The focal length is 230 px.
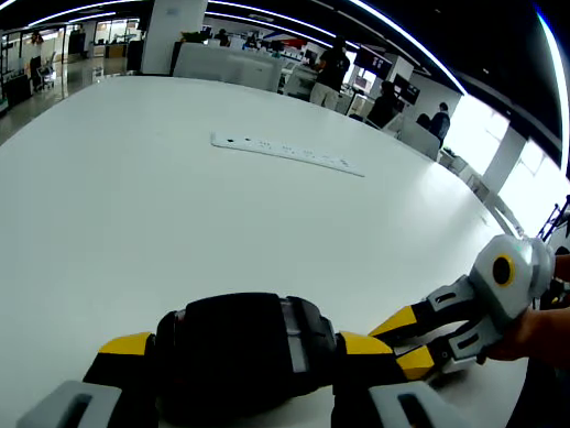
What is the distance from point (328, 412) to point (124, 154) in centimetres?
35.3

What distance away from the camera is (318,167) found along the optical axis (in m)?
0.396

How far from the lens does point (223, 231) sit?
0.210m

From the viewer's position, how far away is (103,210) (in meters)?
0.173

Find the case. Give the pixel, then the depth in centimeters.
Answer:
(240,364), 6.5 centimeters

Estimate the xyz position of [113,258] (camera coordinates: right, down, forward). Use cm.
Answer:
(-13.4, 3.3, 14.5)

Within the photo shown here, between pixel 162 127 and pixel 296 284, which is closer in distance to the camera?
pixel 296 284

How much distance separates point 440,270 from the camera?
11.92 inches

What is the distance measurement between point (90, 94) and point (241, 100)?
44.7 centimetres

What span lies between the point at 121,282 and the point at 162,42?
4.906 m

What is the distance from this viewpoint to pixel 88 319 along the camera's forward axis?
0.337 feet

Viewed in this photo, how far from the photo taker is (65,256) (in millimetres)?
124

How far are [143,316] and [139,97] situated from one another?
1.790 ft

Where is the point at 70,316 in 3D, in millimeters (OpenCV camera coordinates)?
(-145, 68, 96)

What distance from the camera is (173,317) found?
0.081 meters

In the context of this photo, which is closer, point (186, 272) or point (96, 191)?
point (186, 272)

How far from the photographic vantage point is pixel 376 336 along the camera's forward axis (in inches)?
6.46

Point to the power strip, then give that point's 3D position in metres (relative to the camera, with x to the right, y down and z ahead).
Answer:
(284, 151), at (0.000, -0.109, 0.396)

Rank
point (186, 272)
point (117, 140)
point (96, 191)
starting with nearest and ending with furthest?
point (186, 272)
point (96, 191)
point (117, 140)
